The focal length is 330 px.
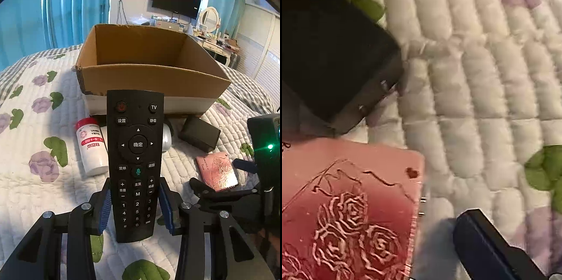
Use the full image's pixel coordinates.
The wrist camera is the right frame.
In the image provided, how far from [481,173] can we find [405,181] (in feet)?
0.105

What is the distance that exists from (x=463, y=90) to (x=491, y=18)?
0.139ft

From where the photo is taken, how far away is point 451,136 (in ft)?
0.435

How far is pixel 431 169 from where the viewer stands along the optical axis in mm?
127

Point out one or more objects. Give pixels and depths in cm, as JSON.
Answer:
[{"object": "pink rose-patterned case", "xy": [324, 236], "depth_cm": 10.3}, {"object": "black box", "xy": [313, 48], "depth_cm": 10.4}]

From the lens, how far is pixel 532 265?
0.087 m

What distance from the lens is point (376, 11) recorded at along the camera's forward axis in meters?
0.146

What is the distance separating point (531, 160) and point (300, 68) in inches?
3.82

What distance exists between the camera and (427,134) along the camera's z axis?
13.2 cm

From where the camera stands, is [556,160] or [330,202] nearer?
[330,202]

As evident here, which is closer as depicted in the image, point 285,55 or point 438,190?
point 285,55

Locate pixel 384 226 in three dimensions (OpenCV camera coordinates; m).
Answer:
(-0.012, 0.029, 0.109)

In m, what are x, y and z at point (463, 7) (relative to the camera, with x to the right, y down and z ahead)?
(0.023, -0.062, 0.151)

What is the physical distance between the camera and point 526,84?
5.59 inches

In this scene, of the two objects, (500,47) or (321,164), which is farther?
(500,47)

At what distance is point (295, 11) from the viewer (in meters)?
0.104

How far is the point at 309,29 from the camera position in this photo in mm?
104
